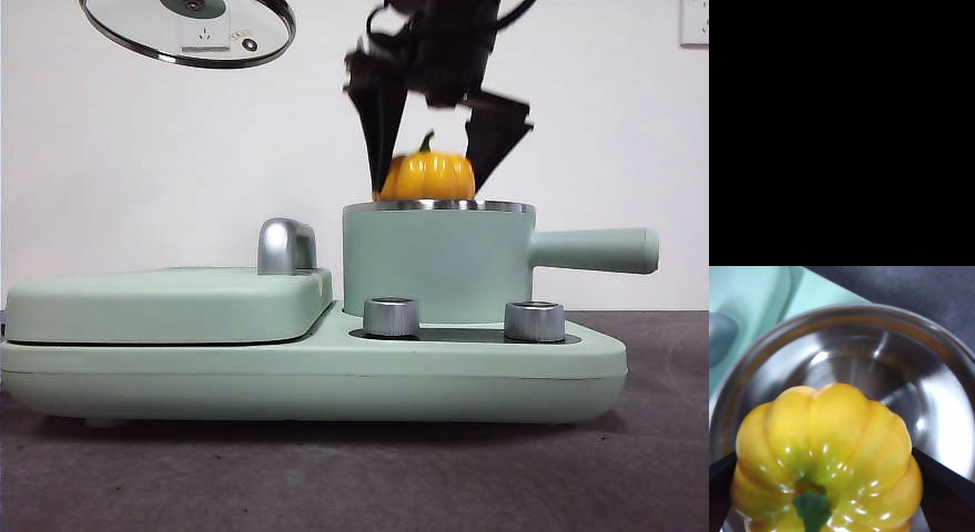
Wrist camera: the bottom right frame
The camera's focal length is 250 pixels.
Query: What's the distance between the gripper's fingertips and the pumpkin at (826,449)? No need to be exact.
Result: about 4 centimetres
